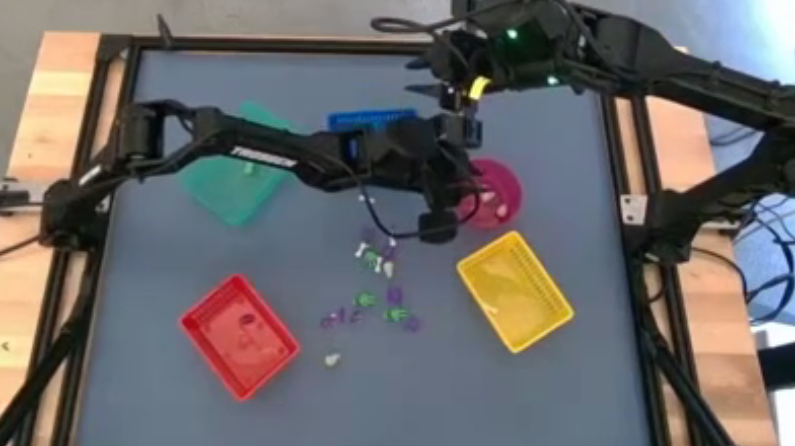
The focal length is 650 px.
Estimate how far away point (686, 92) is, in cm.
64.1
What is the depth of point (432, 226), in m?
0.905
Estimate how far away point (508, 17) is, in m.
0.622
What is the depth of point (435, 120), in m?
0.945
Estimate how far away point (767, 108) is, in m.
0.629
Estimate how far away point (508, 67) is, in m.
0.699
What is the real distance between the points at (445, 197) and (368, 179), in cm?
13.2
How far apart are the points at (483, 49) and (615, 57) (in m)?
0.140
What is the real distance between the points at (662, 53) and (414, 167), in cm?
36.0
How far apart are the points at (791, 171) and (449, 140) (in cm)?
35.1
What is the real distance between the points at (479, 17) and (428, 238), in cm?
32.5
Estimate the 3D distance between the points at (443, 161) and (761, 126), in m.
0.368
